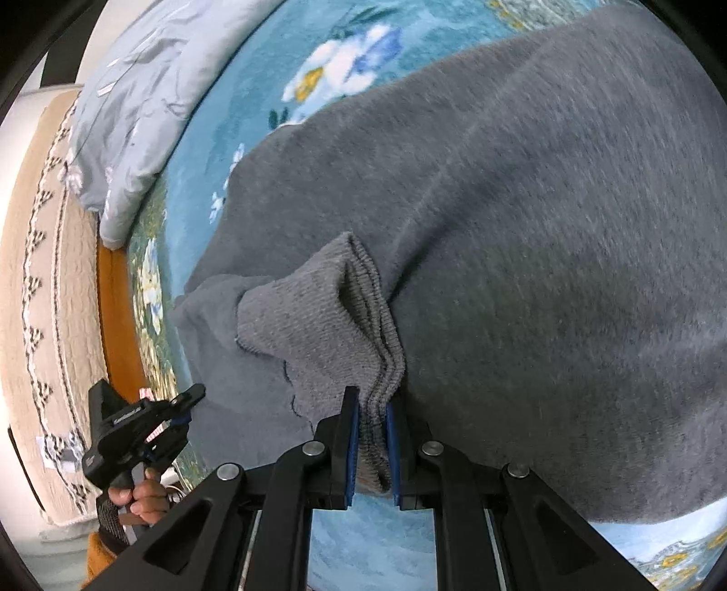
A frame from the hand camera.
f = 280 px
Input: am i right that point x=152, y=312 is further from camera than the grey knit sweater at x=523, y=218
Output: yes
